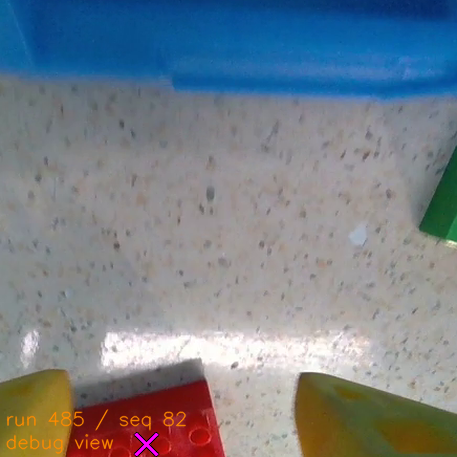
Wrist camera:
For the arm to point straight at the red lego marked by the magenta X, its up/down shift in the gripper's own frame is 0.071 meters down.
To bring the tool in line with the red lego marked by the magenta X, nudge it left.
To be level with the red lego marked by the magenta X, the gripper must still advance 0.039 meters.
